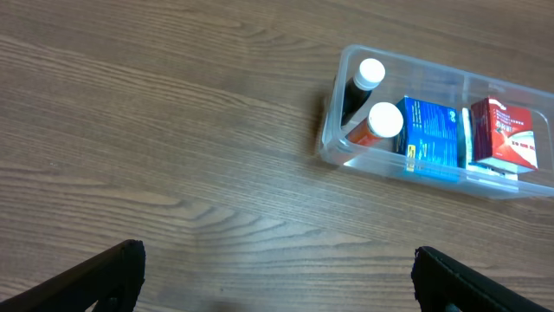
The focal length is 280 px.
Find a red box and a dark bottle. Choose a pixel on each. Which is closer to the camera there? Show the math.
Red box: pixel (505, 152), depth: about 34.9 cm
Dark bottle: pixel (368, 77), depth: about 30.3 cm
Depths: 30.3 < 34.9
Closer: dark bottle
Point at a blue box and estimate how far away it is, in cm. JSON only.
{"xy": [426, 141], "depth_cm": 38.2}
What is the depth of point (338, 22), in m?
0.465
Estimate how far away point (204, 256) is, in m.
0.337
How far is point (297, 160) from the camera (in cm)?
38.8
